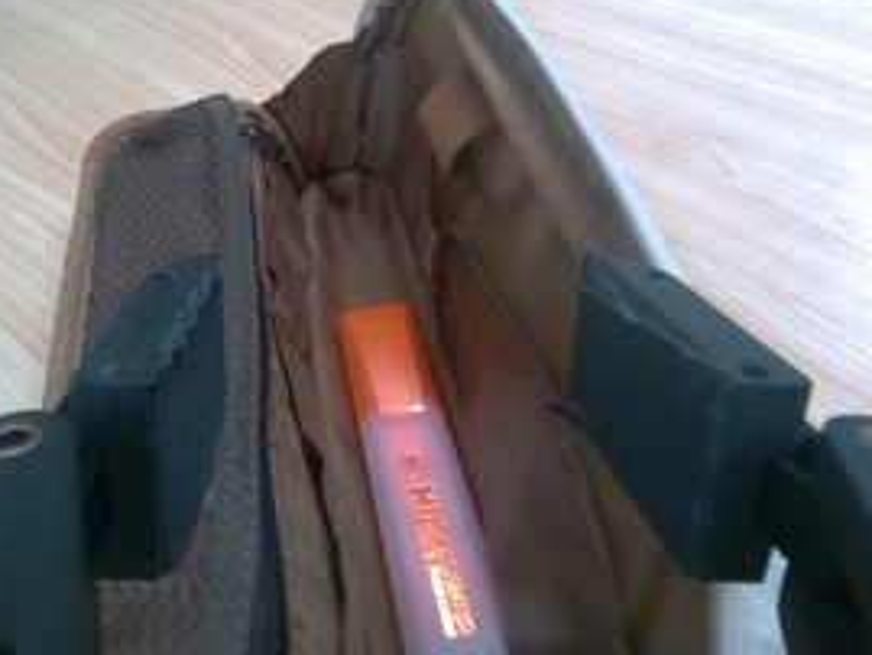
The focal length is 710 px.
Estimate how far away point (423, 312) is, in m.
0.23
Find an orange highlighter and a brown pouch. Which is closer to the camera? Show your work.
Orange highlighter: at (429, 526), depth ≈ 17.6 cm
Brown pouch: at (413, 183), depth ≈ 23.9 cm
Compare the depths: 17.6 < 23.9
Answer: orange highlighter
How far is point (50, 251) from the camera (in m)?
0.27
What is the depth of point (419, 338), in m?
0.22
